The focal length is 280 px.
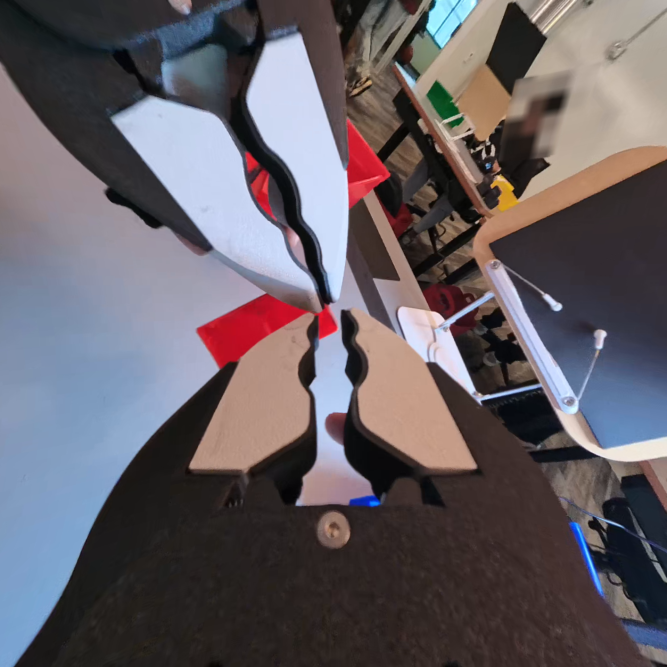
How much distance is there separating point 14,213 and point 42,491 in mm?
202

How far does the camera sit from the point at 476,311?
196.5 cm

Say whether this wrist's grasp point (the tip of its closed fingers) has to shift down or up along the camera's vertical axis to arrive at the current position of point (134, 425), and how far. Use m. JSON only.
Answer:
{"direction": "down", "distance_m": 0.075}

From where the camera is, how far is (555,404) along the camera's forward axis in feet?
1.123

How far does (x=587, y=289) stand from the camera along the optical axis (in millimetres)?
344

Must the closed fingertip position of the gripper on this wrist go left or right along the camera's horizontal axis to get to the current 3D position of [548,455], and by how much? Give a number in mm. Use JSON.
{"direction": "right", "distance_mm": 1230}

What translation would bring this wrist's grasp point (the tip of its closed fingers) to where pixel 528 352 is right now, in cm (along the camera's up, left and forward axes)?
(-3.4, -25.4, 22.0)

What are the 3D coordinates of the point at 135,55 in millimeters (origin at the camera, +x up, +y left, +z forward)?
(73, 52, 73)

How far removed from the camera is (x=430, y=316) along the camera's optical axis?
1.816ft

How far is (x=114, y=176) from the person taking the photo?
80 millimetres

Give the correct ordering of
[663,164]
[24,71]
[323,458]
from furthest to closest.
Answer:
[663,164]
[323,458]
[24,71]

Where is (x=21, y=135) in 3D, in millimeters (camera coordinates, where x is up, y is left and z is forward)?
(167, 264, 236)

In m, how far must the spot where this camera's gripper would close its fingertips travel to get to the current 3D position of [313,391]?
0.180

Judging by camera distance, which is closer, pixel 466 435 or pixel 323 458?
pixel 466 435

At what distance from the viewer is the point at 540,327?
0.358 metres

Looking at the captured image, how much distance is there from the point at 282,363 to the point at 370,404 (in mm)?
33

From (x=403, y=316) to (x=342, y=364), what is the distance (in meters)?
0.191

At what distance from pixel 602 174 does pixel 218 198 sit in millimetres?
491

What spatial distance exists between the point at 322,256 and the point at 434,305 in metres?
1.735

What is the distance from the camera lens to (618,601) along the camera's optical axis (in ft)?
6.698

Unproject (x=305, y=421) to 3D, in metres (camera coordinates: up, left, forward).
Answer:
(-0.023, 0.007, 0.074)

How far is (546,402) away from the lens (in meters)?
1.745

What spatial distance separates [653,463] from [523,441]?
808 millimetres

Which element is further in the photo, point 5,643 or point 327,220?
point 5,643

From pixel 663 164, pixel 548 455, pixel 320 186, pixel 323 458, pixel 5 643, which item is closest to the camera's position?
pixel 320 186

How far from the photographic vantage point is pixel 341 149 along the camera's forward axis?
4.16 inches

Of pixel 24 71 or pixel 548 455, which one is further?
pixel 548 455
